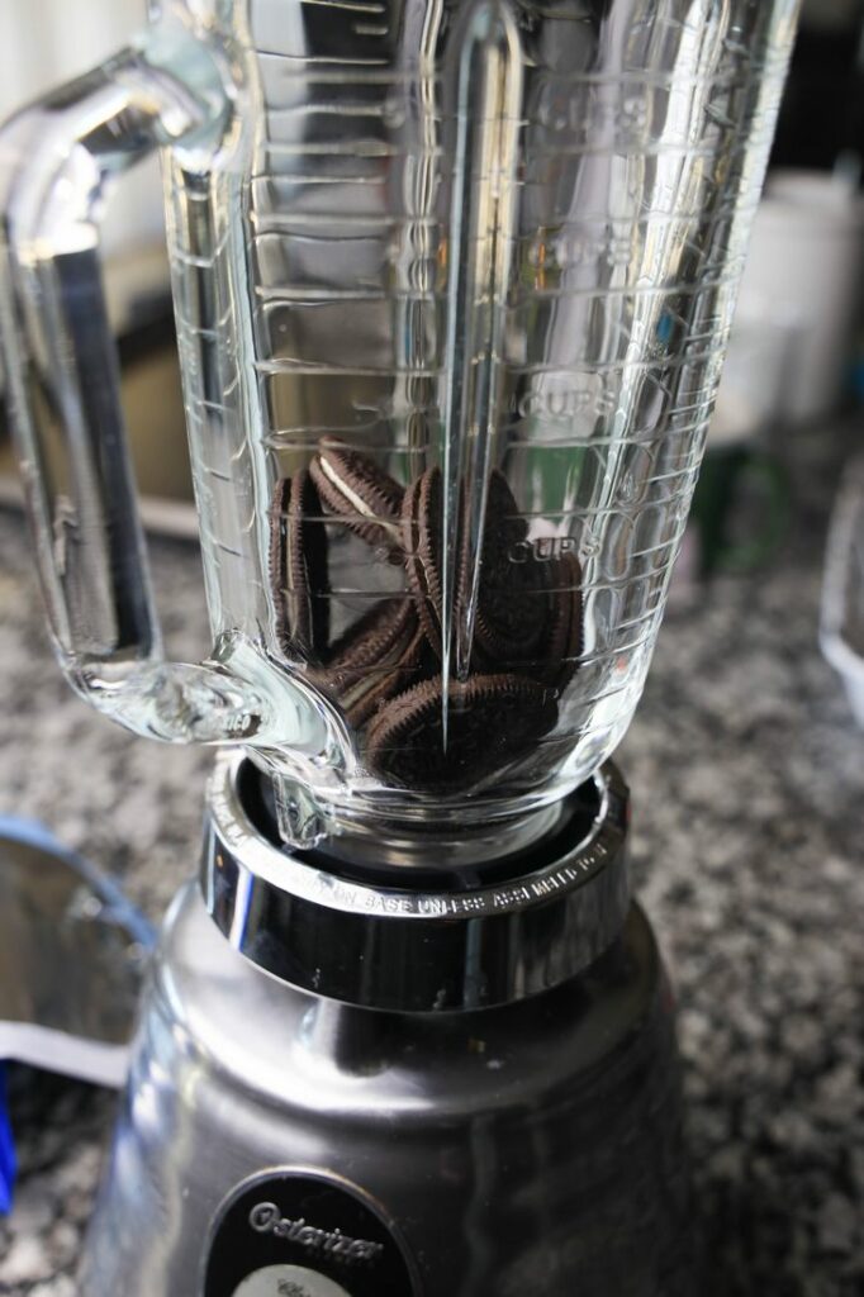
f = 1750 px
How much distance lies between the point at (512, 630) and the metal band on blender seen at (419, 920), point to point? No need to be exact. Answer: 8 cm.
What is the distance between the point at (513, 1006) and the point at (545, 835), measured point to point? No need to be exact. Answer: 5 cm.
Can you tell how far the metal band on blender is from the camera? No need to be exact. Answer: 42 cm.
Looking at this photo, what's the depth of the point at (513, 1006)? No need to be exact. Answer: 44 cm.
